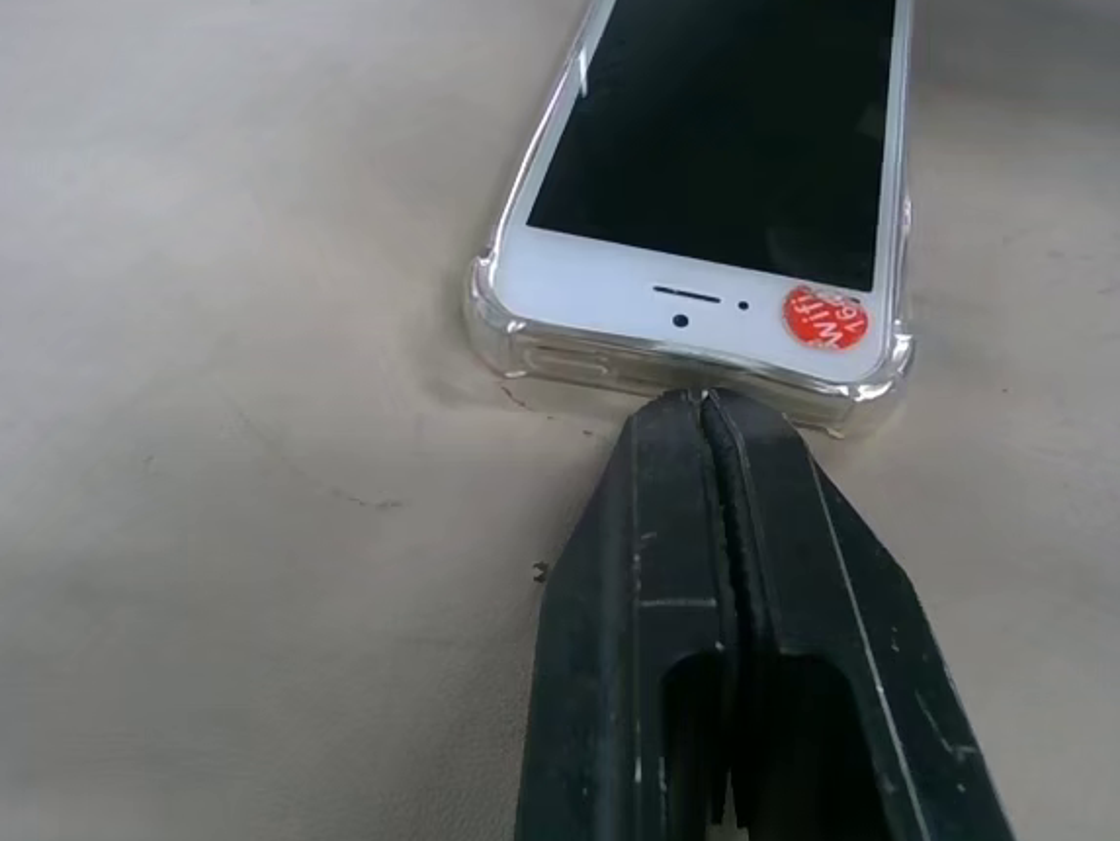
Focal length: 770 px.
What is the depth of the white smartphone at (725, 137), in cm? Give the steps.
Actual size ≈ 5.6 cm
Edge pixels: (542, 125), (902, 149)
Size in the image = √((902 - 542)² + (149 - 125)²) = 361 px
Distance from the camera = focal length × actual size / size in the image = 770 × 5.6 / 361 = 11.9 cm
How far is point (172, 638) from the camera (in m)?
0.089
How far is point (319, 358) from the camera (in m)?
0.109
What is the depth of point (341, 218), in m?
0.121
